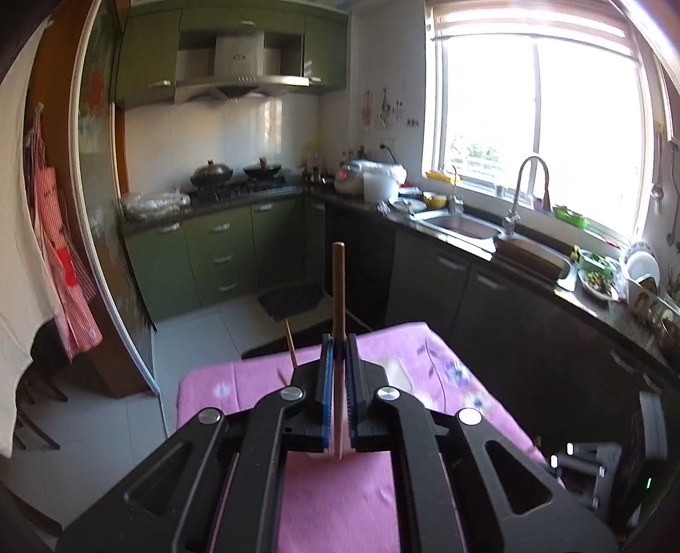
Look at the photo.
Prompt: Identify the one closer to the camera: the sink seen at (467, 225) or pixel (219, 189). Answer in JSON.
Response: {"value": "sink seen at (467, 225)"}

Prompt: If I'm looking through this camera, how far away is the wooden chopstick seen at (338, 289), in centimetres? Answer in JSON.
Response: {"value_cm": 11.3}

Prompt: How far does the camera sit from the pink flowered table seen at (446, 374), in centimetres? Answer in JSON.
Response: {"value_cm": 49.2}

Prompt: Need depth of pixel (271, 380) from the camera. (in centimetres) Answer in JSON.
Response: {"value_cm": 48.1}

